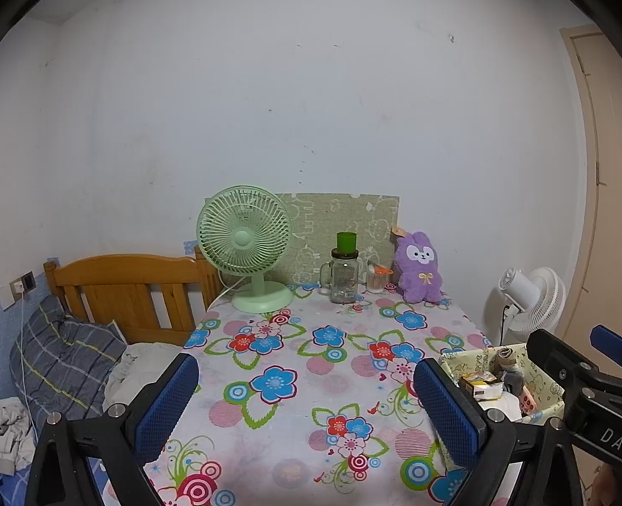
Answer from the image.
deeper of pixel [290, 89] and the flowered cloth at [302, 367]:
pixel [290, 89]
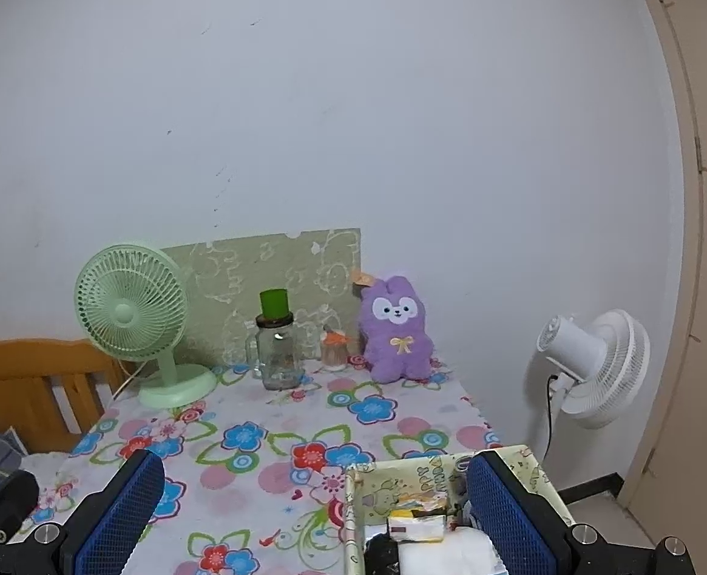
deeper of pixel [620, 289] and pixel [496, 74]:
pixel [620, 289]
